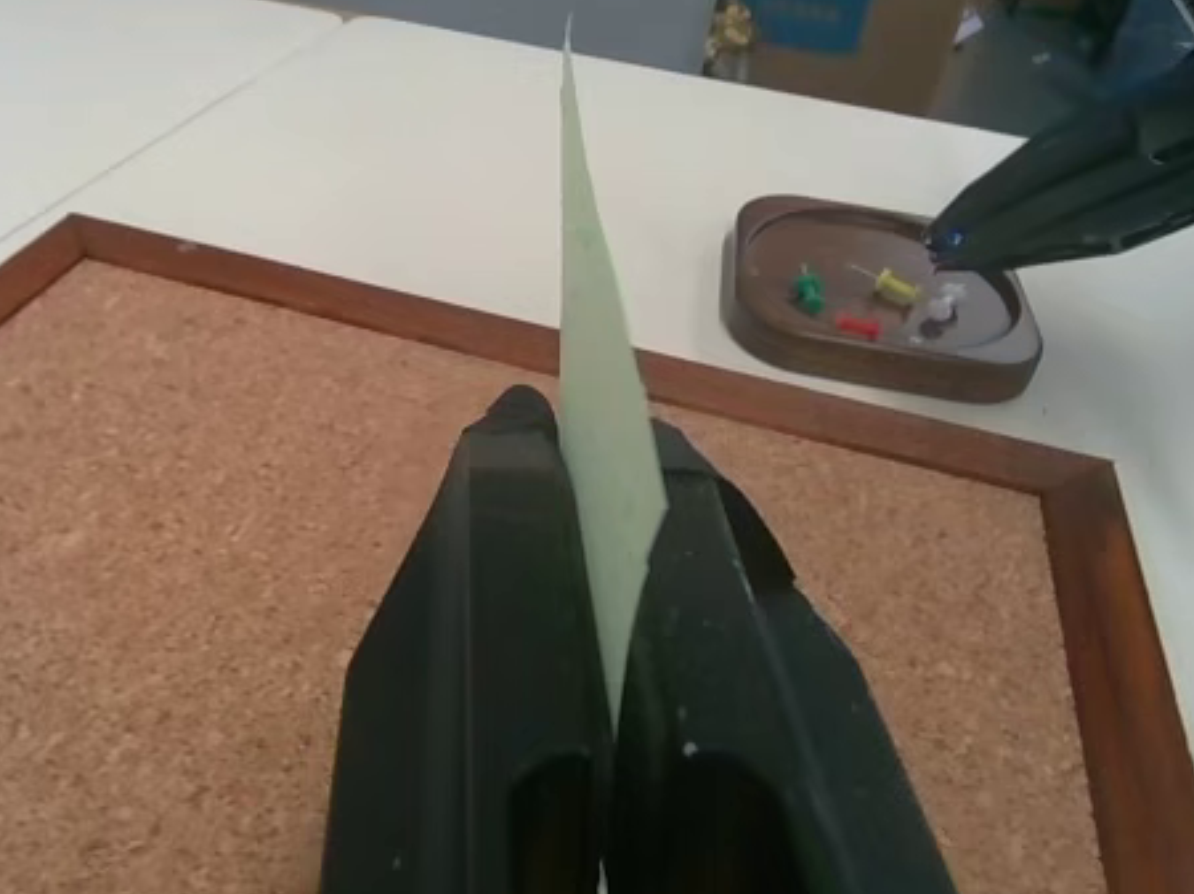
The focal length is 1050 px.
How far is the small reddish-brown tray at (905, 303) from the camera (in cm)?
30.0
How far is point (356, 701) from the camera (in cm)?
6.5
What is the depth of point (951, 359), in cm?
28.3
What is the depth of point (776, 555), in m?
0.07
